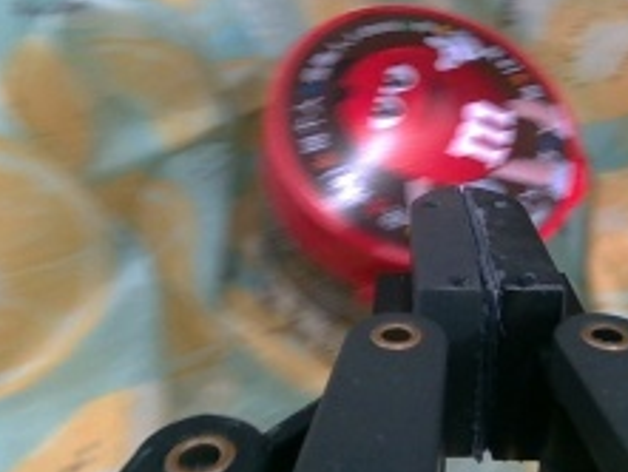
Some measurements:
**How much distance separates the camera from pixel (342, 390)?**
6.4 cm

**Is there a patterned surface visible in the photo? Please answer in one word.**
Yes

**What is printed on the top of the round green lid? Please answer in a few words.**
The round lid is red, not green.

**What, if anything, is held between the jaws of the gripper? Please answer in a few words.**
Nothing; the jaws are closed.

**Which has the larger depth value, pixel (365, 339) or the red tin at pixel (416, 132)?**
The red tin at pixel (416, 132)

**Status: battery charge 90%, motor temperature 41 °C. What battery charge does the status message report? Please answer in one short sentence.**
The reported battery charge is 90%.

